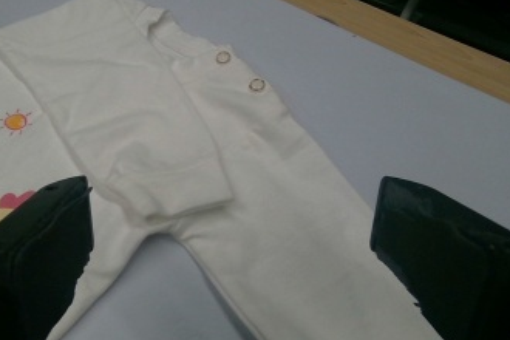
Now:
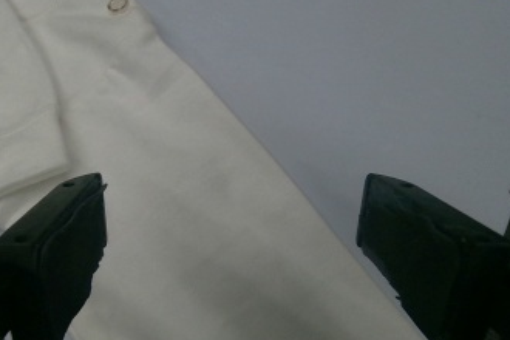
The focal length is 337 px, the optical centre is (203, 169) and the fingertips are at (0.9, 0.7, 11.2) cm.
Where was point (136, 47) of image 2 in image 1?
[275, 120]
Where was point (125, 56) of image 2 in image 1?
[267, 125]
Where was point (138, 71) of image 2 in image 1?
[274, 137]
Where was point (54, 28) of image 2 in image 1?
[205, 95]
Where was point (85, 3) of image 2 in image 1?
[230, 81]
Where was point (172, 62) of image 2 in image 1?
[301, 135]
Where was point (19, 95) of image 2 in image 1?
[185, 141]
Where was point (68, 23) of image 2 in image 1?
[218, 94]
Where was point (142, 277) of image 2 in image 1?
[288, 288]
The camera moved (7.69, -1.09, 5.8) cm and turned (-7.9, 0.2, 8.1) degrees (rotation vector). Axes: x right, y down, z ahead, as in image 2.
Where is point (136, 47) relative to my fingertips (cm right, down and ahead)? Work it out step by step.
In image 1: (275, 120)
Lens distortion: small
Without the rotation = (275, 120) rotated by (7.9, -0.2, -8.1) degrees = (265, 61)
Disparity in x = 265 - 136 = 129 px
Pixels from centre = 265 - 203 = 62 px
Depth = (focal length * move right - pixels from centre * move ahead) / disparity = (337 * 7.69 - 62 * 5.8) / 129 = (2591.53 - 359.6) / 129 = 2231.93 / 129 = 17.3 cm
Right of the camera = (x - centre x) * depth / focal length = (136 - 203) * 17.3 / 337 = -3.4 cm
Down from the camera = (y - centre y) * depth / focal length = (47 - 169) * 17.3 / 337 = -6.3 cm
Offset = (right, down, depth) - fingertips = (-3.4, -6.3, 17.3) - (0.9, 0.7, 11.2) = (-4.3, -7.0, 6.1) cm
Would the fingertips close on that exact spot? no
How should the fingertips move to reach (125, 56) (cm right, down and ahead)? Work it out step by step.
In image 1: (267, 125)
Lens distortion: small
Without the rotation = (267, 125) rotated by (7.9, -0.2, -8.1) degrees = (257, 68)
Disparity in x = 257 - 125 = 132 px
Pixels from centre = 257 - 203 = 54 px
Depth = (focal length * move right - pixels from centre * move ahead) / disparity = (337 * 7.69 - 54 * 5.8) / 132 = (2591.53 - 313.2) / 132 = 2278.33 / 132 = 17.3 cm
Right of the camera = (x - centre x) * depth / focal length = (125 - 203) * 17.3 / 337 = -4.0 cm
Down from the camera = (y - centre y) * depth / focal length = (56 - 169) * 17.3 / 337 = -5.8 cm
Offset = (right, down, depth) - fingertips = (-4.0, -5.8, 17.3) - (0.9, 0.7, 11.2) = (-4.9, -6.5, 6.1) cm
Would the fingertips close on that exact spot? no
